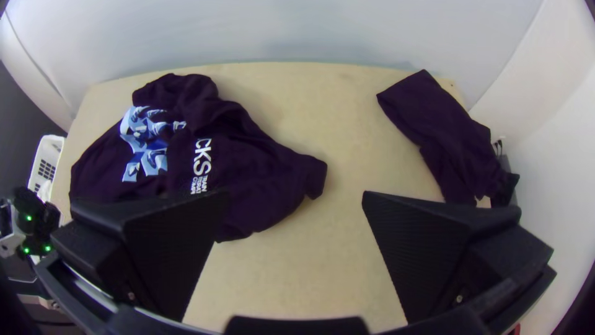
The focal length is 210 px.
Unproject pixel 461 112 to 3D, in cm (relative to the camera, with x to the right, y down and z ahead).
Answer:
(32.9, -6.0, 33.3)

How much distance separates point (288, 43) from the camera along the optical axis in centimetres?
46.6

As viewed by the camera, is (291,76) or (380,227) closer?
(380,227)

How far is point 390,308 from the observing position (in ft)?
0.764

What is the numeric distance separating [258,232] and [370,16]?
0.476m

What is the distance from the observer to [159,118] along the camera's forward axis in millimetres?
302

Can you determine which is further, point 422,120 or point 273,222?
point 422,120

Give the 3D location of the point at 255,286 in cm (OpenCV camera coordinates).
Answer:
(-6.4, 21.5, 26.0)

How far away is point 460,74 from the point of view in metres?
0.506

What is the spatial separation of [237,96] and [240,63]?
103 millimetres

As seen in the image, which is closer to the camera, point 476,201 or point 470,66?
point 476,201

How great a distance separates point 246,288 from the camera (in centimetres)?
25.8

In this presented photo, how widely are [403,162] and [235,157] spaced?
0.921 feet

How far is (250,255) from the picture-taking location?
283mm

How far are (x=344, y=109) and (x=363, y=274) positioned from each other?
0.959ft

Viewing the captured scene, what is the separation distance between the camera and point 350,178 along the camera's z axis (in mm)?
335

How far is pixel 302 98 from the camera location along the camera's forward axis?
0.410 metres
